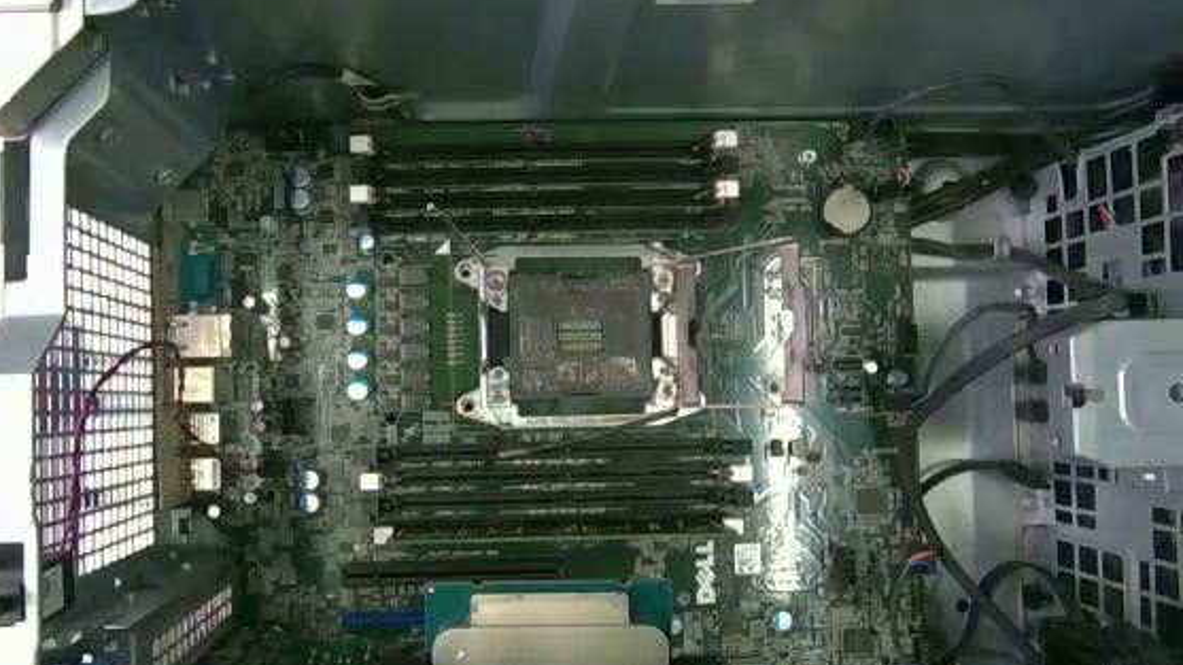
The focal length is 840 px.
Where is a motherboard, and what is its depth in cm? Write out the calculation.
Position in the image: (491, 351)
Edges: (179, 452), (899, 452)
Size in pixels = 899 − 179 = 720 px
True size ≈ 29.7 cm
Depth = focal length × true size / size in pixels = 840 × 29.7 / 720 = 34.6 cm
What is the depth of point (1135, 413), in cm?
27.3
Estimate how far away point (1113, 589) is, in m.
0.328
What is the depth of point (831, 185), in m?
0.358
